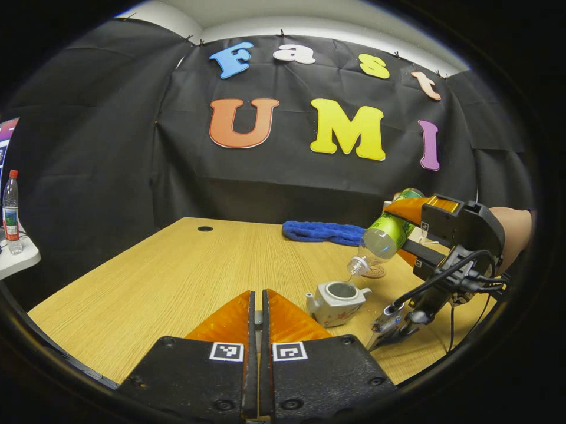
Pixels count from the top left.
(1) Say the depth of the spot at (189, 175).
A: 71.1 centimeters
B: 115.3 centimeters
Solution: A
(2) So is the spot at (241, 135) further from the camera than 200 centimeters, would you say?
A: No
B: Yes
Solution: A
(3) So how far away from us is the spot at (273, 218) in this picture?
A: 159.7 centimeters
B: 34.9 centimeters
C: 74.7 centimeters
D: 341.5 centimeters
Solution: C
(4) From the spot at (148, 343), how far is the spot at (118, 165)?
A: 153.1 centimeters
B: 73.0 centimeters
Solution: B
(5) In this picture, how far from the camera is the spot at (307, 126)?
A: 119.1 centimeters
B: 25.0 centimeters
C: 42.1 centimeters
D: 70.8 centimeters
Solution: D
